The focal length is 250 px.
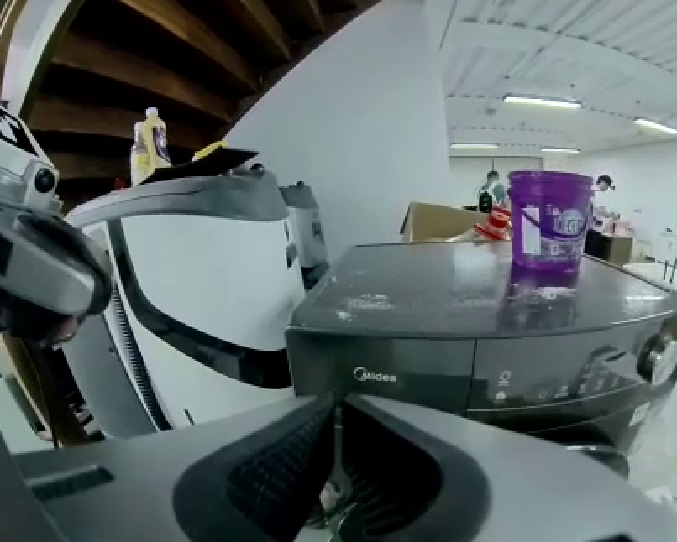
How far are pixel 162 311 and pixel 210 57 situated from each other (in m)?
1.31

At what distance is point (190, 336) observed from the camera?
45.7 centimetres

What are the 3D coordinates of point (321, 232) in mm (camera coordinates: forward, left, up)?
(1448, 97, 223)

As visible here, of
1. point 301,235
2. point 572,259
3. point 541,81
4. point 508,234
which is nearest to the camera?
point 572,259

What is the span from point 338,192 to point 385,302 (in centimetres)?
148.6

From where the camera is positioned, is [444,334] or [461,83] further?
[461,83]

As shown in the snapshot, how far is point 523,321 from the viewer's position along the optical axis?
23.9 cm

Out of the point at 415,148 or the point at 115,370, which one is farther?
the point at 415,148

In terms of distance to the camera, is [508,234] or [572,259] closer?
[572,259]

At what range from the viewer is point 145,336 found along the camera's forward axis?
439 mm

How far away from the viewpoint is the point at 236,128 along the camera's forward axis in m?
1.56

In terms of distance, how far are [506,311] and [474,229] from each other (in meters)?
0.63

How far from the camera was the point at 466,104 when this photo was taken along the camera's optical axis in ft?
11.24

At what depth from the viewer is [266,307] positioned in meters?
0.54

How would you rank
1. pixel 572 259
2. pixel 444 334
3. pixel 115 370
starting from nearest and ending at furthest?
1. pixel 444 334
2. pixel 572 259
3. pixel 115 370

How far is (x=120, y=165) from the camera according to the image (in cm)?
113.1

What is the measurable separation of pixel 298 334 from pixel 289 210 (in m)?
0.91

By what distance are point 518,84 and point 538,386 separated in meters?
4.36

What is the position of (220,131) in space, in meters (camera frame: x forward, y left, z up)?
(1.560, 0.819, 0.978)

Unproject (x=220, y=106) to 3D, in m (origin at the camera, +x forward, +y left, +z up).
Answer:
(1.401, 0.760, 1.072)

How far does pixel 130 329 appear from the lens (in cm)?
43.5

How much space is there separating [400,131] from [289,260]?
1.46 meters

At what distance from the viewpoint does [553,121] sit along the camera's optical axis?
11.529 ft
